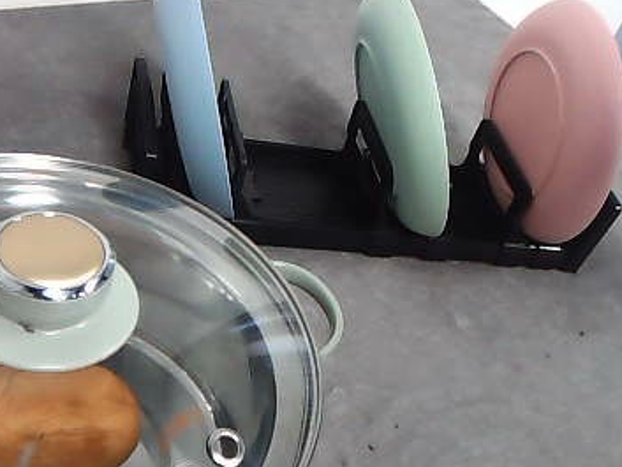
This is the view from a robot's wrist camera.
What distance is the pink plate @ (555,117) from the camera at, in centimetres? 63.0 centimetres
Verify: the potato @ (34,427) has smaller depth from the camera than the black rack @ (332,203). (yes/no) yes
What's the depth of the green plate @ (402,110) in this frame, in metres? 0.578 metres
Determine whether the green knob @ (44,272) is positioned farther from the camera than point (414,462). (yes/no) no
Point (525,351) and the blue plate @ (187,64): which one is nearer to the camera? the blue plate @ (187,64)
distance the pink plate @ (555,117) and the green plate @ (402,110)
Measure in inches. 5.4 inches
